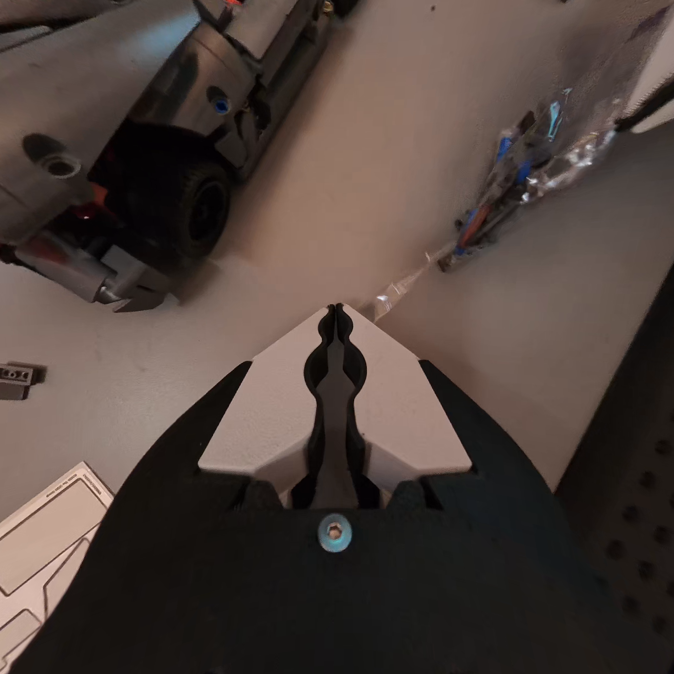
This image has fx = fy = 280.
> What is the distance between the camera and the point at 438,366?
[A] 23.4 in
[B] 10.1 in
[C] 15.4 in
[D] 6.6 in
D
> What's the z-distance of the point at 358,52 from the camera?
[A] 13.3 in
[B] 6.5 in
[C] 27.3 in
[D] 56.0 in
B
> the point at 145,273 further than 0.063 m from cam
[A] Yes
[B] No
A
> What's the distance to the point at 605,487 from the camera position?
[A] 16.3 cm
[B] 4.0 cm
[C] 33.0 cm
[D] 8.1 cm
A
